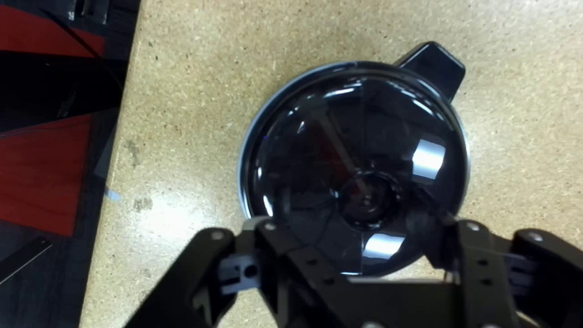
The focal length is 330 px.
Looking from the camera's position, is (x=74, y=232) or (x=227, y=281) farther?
(x=74, y=232)

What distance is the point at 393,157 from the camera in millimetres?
172

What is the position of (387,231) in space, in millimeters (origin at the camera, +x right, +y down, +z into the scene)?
(51, 36, 181)

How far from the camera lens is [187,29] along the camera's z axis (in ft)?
0.696

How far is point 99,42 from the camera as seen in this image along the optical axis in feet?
3.005

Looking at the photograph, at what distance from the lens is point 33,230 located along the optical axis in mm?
1057

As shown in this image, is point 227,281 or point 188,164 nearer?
point 227,281

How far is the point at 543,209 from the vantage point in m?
0.267

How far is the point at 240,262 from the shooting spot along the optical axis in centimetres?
11.3

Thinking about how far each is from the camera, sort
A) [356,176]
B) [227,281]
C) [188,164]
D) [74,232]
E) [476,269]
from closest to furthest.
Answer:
1. [476,269]
2. [227,281]
3. [356,176]
4. [188,164]
5. [74,232]

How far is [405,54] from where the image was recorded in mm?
225

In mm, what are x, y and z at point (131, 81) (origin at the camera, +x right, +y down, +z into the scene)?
(-106, -55, 220)

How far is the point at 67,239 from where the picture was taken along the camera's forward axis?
3.516ft

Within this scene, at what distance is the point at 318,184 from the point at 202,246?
80 mm

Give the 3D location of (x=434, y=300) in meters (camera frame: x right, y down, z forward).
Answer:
(0.038, 0.036, 0.089)

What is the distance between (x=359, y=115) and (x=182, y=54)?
12.5 centimetres

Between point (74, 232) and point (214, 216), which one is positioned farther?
point (74, 232)

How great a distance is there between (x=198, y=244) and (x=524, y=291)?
113 millimetres

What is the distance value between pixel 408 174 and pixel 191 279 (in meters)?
0.124

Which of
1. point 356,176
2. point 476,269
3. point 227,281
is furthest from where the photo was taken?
point 356,176

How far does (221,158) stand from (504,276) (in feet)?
0.614

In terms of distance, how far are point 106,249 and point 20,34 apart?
97.3 centimetres

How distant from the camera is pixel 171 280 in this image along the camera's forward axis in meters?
0.092
